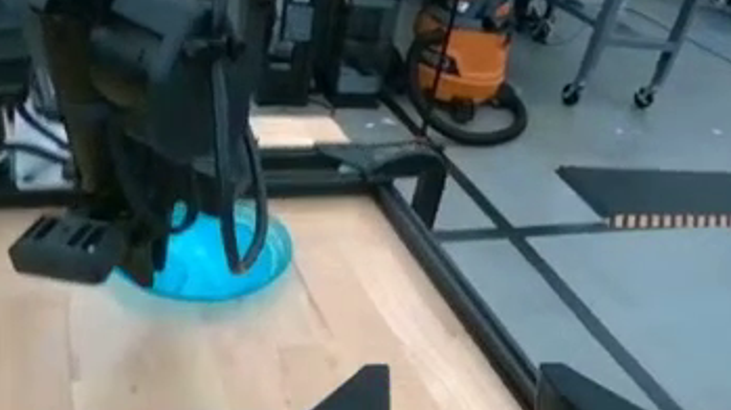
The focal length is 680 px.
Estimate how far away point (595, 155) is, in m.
3.365
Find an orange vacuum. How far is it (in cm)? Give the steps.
Location: (455, 59)
Edge pixels: (407, 66), (507, 53)
Apparent span = sqrt((507 - 407)**2 + (66 - 53)**2) = 101 px
Actual span ~ 50.0 cm
Depth = focal length * actual span / apparent span = 680 * 50.0 / 101 = 336.6 cm
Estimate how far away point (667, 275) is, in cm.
254.9
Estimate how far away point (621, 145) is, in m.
3.540
